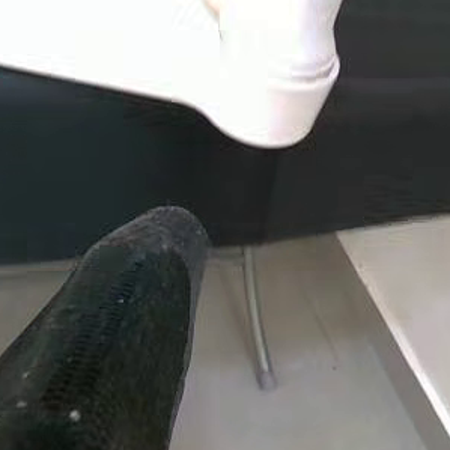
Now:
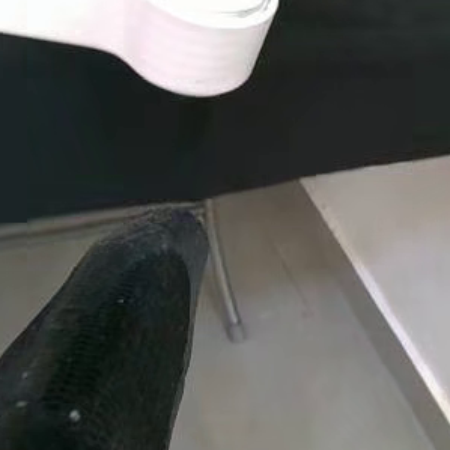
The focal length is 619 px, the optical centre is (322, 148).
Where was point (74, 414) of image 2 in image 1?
on the gripper
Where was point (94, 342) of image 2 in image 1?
on the gripper
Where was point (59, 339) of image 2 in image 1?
on the gripper
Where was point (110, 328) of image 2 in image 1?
on the gripper
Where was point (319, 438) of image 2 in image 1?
out of view
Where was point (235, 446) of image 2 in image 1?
out of view
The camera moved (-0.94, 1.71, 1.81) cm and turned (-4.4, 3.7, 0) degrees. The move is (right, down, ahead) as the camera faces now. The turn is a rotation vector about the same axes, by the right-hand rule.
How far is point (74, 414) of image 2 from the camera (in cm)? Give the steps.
Match in image 1: it moves with the camera, so can't triangulate
Estimated depth: about 5.9 cm
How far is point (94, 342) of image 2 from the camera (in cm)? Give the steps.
Match in image 1: it moves with the camera, so can't triangulate
Estimated depth: about 6.5 cm
